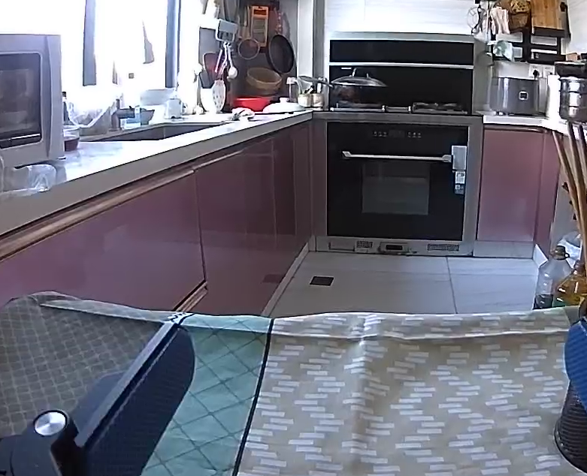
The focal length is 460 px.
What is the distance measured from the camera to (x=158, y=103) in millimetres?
1874

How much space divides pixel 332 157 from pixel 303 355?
2.134 metres

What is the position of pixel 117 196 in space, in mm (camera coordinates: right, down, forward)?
(-332, -71, 824)

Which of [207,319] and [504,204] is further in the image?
[504,204]

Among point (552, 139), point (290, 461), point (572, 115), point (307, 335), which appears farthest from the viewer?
point (552, 139)

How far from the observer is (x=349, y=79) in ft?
8.161

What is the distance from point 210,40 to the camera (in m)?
2.269

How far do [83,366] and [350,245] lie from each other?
2276mm

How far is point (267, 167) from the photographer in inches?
69.47

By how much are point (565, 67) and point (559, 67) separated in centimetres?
5.5

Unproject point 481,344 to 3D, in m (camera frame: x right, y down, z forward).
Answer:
(0.154, 0.092, 0.360)

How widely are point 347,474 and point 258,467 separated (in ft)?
0.176

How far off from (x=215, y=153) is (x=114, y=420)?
4.092ft

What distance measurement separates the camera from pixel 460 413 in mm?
293

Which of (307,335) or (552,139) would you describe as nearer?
(307,335)

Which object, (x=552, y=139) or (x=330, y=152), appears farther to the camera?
(x=330, y=152)

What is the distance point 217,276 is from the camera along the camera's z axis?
1335 millimetres

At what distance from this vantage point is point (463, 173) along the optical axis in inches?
89.74

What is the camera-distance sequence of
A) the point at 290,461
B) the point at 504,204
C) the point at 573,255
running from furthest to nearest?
the point at 504,204 > the point at 573,255 > the point at 290,461

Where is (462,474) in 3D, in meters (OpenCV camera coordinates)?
(0.094, 0.146, 0.241)

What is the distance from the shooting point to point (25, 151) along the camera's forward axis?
2.439ft

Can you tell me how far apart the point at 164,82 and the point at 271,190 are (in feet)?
3.152

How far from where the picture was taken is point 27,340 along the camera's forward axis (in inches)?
14.67
